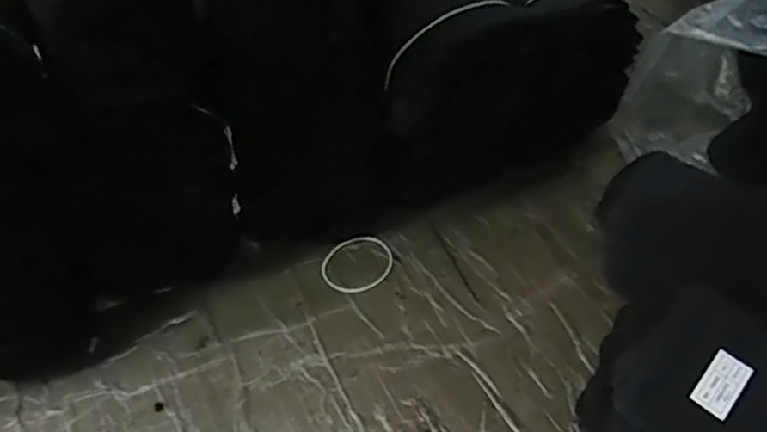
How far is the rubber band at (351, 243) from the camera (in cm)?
48.3
